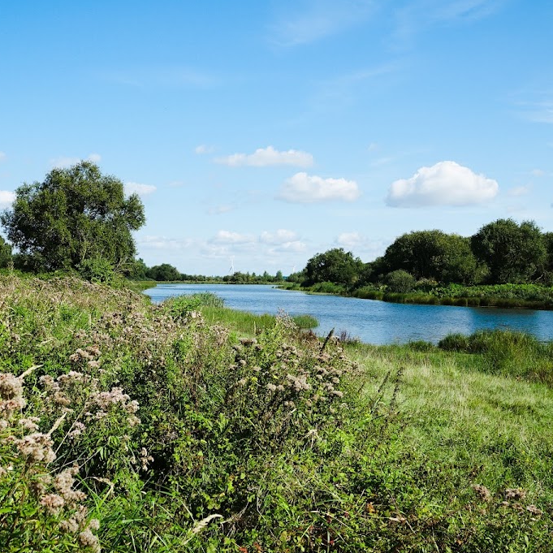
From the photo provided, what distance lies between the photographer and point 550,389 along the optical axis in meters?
11.2

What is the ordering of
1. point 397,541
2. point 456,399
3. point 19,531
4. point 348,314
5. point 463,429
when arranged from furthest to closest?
point 348,314
point 456,399
point 463,429
point 397,541
point 19,531

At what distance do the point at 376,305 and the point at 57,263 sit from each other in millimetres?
27816

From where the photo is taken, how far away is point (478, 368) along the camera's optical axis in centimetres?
1415

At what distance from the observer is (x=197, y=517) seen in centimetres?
308

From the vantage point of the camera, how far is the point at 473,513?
10.9ft

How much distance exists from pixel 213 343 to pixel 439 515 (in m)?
2.96

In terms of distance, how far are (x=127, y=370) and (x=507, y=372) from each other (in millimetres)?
11622

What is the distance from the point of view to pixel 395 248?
78.3 metres

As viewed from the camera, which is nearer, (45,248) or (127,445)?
(127,445)

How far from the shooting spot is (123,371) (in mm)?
4435

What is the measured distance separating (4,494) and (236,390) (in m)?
2.09

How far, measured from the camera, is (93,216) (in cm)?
4193

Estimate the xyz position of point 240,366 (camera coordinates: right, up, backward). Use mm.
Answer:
(-282, -711, -4102)

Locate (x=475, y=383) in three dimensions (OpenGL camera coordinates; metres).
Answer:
(4.06, -2.19, -10.67)

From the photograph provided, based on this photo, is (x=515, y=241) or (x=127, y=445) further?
(x=515, y=241)

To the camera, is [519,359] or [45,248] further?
[45,248]

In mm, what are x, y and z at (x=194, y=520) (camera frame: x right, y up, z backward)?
(-461, -1370, -2919)

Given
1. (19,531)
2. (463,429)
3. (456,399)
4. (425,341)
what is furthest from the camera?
(425,341)

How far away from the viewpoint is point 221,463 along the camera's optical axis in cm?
335

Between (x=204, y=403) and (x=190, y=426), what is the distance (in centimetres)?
28

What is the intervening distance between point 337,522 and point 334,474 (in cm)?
42

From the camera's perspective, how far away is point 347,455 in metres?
3.91
